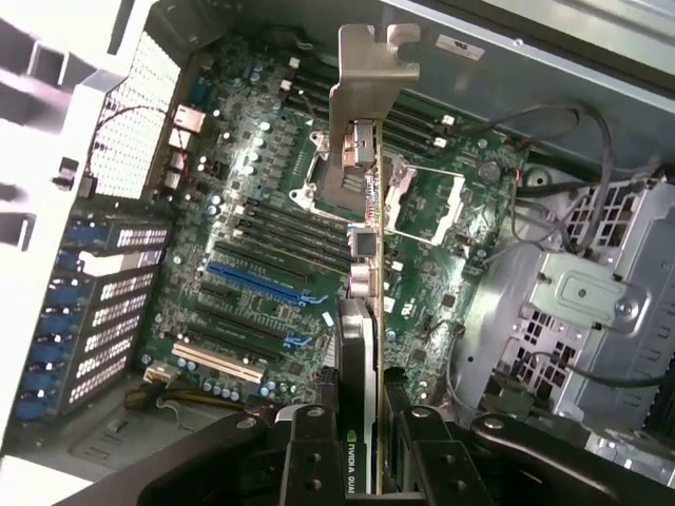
The depth at the surface at (315,50) is 358 mm.
The surface at (470,235) is more remote from the camera than the surface at (396,64) by 267 mm.
Taking depth into account, the surface at (88,311) and the surface at (315,50) are 276 mm apart.
Looking through the camera, the surface at (88,311) is about 285 mm away.
